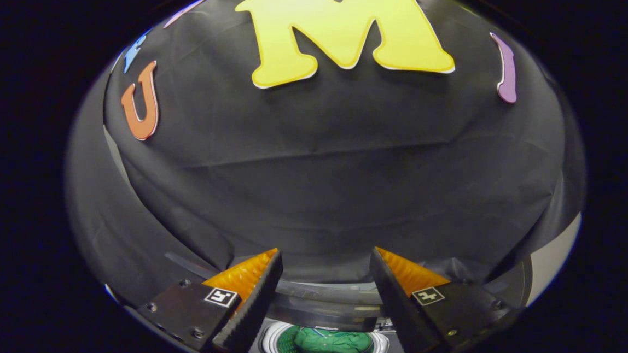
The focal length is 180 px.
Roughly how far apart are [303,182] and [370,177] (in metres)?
0.15

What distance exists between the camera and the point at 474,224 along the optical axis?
42.5cm

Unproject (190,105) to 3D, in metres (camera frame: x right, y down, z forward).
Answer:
(-0.303, -0.198, 0.308)

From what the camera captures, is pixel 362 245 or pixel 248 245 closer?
pixel 362 245

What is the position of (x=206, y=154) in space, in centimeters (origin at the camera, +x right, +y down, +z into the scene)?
(-28.1, -6.7, 39.4)

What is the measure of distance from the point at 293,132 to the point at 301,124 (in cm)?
2.5

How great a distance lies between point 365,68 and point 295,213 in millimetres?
438

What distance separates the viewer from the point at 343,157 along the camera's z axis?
13.70 inches

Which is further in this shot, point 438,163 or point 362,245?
point 362,245

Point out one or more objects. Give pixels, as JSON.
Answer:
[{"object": "top-loading washing machine", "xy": [323, 307]}]

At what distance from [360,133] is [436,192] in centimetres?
27.5

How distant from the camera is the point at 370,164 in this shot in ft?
1.15

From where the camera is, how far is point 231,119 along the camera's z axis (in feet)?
1.06

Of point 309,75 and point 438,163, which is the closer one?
point 309,75

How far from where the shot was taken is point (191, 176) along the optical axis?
45.8cm

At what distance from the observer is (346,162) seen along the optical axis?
1.160ft

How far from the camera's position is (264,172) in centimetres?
40.2

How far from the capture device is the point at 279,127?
324 mm
